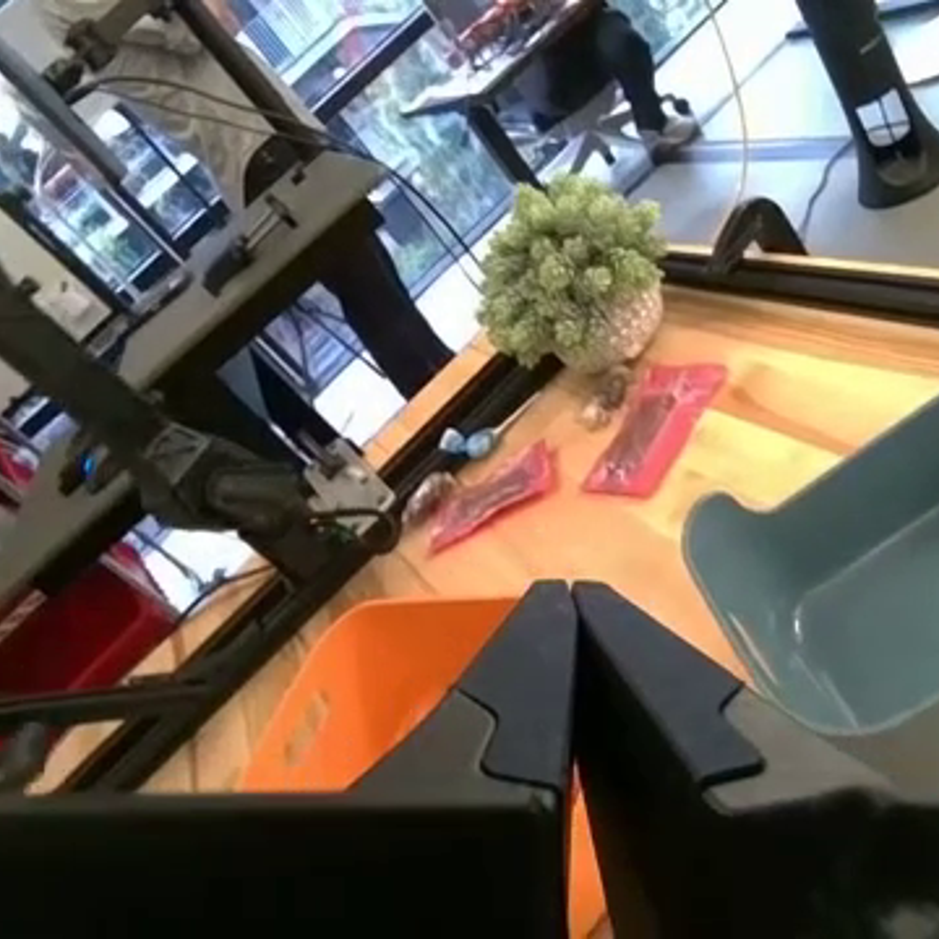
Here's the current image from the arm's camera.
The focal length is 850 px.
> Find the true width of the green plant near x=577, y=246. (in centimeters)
That'd be about 11.0 cm.
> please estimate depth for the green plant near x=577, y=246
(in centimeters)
57.5 cm.
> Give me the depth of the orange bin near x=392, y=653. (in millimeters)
Roughly 490 mm.
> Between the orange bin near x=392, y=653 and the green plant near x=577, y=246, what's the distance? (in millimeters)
294 mm
